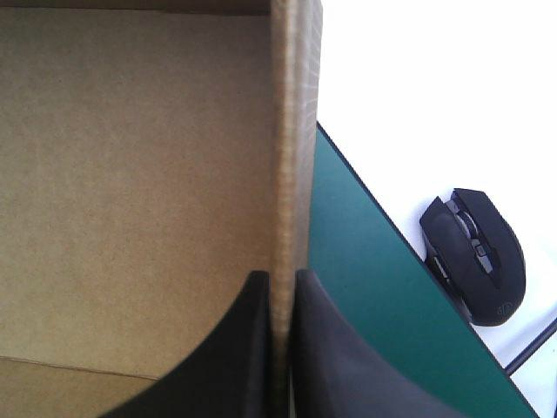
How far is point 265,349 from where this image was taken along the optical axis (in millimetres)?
92

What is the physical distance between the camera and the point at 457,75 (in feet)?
1.00

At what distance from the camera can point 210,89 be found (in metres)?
0.17

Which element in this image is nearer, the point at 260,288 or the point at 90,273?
the point at 260,288

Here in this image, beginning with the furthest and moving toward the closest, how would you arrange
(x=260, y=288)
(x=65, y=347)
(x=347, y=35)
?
1. (x=347, y=35)
2. (x=65, y=347)
3. (x=260, y=288)

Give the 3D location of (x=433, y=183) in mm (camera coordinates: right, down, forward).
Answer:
(112, -4, 310)

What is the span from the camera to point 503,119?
30.8 cm

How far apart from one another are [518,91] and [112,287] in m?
0.29

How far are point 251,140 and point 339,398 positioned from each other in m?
0.12

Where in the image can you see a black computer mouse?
[474,256]

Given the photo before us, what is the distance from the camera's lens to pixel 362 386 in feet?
0.22

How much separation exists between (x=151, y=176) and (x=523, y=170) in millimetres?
262

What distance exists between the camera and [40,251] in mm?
203

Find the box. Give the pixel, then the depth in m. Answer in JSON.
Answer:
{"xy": [131, 174], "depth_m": 0.185}

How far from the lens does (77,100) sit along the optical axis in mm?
180

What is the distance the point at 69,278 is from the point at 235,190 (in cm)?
9.4

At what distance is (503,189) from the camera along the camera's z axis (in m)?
0.31

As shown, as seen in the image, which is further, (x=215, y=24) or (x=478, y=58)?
(x=478, y=58)

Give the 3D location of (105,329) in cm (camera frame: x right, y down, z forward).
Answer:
(-8.3, 6.8, 20.9)
